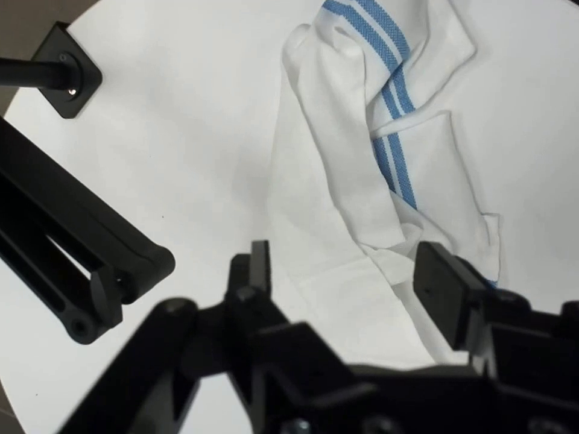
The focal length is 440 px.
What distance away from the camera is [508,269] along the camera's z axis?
1.387ft

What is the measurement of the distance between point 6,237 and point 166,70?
0.849 ft

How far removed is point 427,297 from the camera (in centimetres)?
16.1

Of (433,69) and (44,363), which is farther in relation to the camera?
(44,363)

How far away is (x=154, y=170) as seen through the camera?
0.492 metres

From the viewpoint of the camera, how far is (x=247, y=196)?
0.470 meters

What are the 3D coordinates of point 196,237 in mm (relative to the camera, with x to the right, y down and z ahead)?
(-106, 24, 497)

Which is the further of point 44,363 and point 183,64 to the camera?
point 44,363

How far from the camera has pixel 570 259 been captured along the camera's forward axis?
40.2cm

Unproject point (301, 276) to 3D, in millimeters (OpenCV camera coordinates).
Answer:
(12, 64, 474)

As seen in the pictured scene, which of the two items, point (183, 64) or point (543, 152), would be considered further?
point (183, 64)

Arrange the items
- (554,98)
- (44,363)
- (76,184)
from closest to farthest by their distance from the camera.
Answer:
1. (76,184)
2. (554,98)
3. (44,363)

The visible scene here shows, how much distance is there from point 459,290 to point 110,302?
209 mm

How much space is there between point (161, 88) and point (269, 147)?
0.134m

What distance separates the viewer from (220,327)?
11.8 cm

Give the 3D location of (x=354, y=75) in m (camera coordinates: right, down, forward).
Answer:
(0.054, -0.120, 0.379)

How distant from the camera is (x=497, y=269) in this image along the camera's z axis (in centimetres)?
42.0

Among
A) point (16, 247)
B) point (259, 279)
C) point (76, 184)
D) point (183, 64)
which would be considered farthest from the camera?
point (183, 64)

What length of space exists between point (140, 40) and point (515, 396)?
0.478 m

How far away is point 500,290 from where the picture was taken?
0.132 metres

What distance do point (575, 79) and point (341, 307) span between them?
0.933ft

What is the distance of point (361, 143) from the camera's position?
15.68 inches

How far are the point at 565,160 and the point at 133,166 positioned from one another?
16.75 inches
